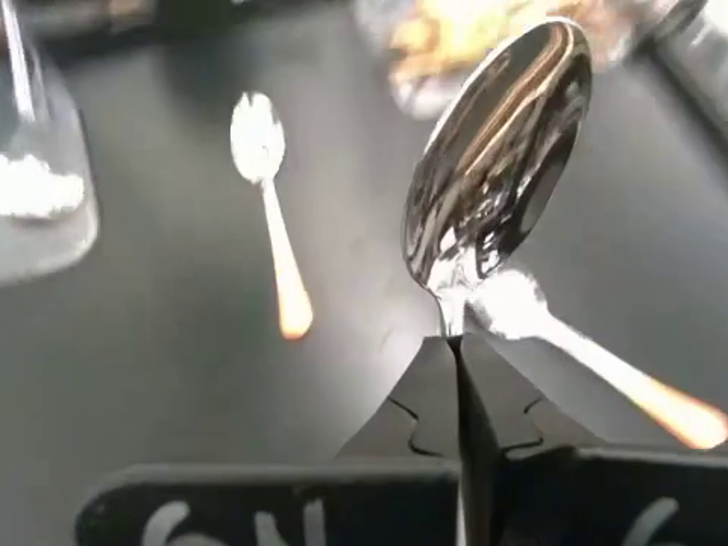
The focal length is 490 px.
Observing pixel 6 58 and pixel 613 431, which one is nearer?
pixel 613 431

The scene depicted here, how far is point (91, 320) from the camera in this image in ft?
1.048

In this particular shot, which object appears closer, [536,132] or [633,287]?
[536,132]

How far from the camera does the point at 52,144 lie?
0.363m

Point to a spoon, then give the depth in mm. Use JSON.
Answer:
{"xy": [495, 160], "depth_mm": 101}

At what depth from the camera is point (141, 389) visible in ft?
1.003

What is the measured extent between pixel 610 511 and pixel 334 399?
0.281m

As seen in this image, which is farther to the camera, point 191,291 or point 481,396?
point 191,291

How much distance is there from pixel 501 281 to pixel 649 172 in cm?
16.6

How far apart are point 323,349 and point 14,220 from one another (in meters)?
0.226

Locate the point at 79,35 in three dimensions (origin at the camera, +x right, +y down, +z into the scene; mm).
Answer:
(-222, -186, 393)

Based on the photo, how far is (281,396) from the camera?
308 mm

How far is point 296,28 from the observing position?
41.7 centimetres

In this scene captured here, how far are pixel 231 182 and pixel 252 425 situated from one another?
17.1cm

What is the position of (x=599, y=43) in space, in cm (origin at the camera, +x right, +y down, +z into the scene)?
(21.2, -20.6, 42.4)

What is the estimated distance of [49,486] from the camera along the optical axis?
0.284m

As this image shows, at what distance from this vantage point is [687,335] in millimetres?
333

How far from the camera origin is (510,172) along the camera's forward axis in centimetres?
10.3
